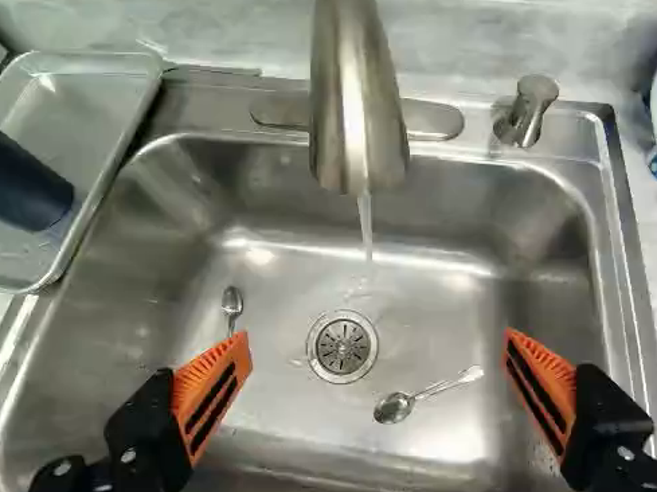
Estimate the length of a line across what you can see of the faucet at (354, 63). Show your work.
Physical size ≈ 4.0 cm
Edge pixels: (311, 65), (391, 62)
Apparent size = √((391 - 311)² + (65 - 62)²) = 80 px
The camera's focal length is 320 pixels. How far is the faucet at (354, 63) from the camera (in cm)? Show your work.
Distance = focal length · physical size / apparent size = 320 · 4.0 / 80 = 16.0 cm
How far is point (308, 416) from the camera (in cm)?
46.8
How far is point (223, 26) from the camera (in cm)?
39.3
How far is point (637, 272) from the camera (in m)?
0.315
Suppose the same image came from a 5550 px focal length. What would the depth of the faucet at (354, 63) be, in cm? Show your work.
Distance = focal length · physical size / apparent size = 5550 · 4.0 / 80 = 277.5 cm
